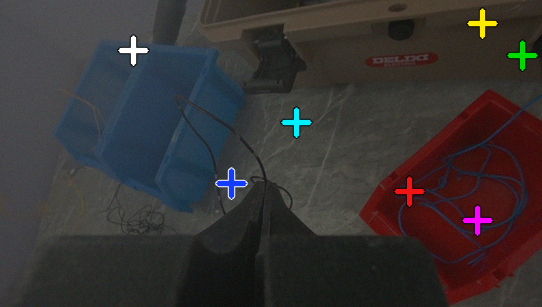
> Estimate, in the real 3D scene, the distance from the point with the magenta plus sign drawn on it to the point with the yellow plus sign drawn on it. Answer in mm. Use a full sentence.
Going straight from the point with the magenta plus sign drawn on it to the point with the yellow plus sign drawn on it covers 200 millimetres.
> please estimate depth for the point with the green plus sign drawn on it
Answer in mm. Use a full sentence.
Seen from the camera, the point with the green plus sign drawn on it lies at a depth of 272 millimetres.
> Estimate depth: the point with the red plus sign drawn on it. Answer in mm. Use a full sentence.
From the viewpoint of this photo, the point with the red plus sign drawn on it is 325 millimetres away.
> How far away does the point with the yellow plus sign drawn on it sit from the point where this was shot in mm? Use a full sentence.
Looking through the camera, the point with the yellow plus sign drawn on it is about 238 millimetres away.
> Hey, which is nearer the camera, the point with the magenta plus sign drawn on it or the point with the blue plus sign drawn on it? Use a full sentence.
In the comparison between the point with the magenta plus sign drawn on it and the point with the blue plus sign drawn on it, the closer to the camera is the point with the magenta plus sign drawn on it.
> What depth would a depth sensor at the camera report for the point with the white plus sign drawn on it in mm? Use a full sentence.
The image puts the point with the white plus sign drawn on it at a depth of 493 millimetres.
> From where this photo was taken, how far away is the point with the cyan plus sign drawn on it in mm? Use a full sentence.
From the viewpoint of this photo, the point with the cyan plus sign drawn on it is 436 millimetres away.
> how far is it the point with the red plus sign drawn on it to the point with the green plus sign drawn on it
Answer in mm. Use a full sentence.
The direct distance between the point with the red plus sign drawn on it and the point with the green plus sign drawn on it works out to 175 millimetres.
